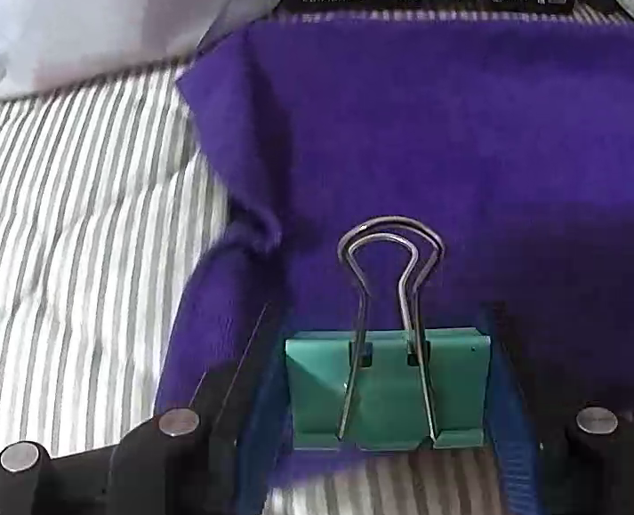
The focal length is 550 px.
Is the spot at (219,50) nearer the camera than the spot at (55,374) is? No.
How far is the spot at (55,374) located from the spot at (219,50)? It comes to 17.8 cm.
Work out how far the spot at (282,83) is from the camera's viewpoint. 27.5 cm.
Could you figure out which of the spot at (276,178) and the spot at (72,116) is farther away? Farther: the spot at (72,116)
Can you tell me which is farther away, the spot at (222,141) or the spot at (492,59)? The spot at (492,59) is further away.
